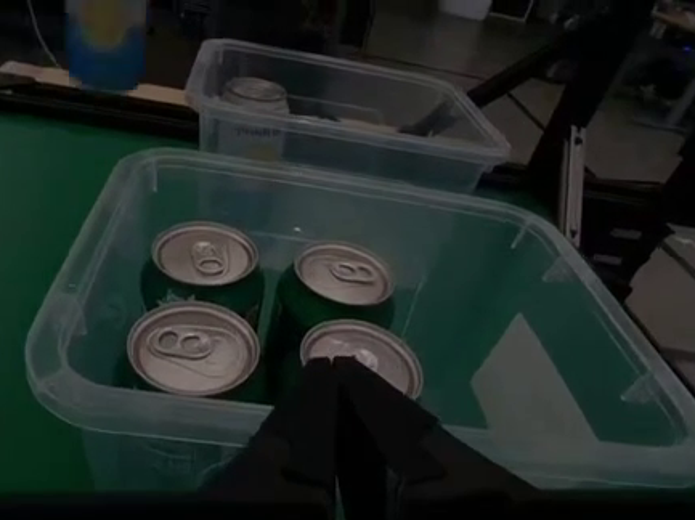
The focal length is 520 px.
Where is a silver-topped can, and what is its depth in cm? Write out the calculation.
Position in the image: (195, 344)
Edges: (127, 343), (258, 355)
Size in pixels = √((258 − 127)² + (355 − 343)²) = 132 px
Physical size ≈ 5.3 cm
Distance from the camera = focal length × physical size ÷ size in pixels = 520 × 5.3 ÷ 132 = 20.9 cm
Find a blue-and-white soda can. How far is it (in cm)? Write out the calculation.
Position in the image: (108, 29)
Edges: (66, 45), (143, 45)
Size in pixels = 143 − 66 = 77 px
Physical size ≈ 6.1 cm
Distance from the camera = focal length × physical size ÷ size in pixels = 520 × 6.1 ÷ 77 = 41.2 cm
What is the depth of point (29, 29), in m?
2.583
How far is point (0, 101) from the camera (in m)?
0.629
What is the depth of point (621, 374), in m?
0.227
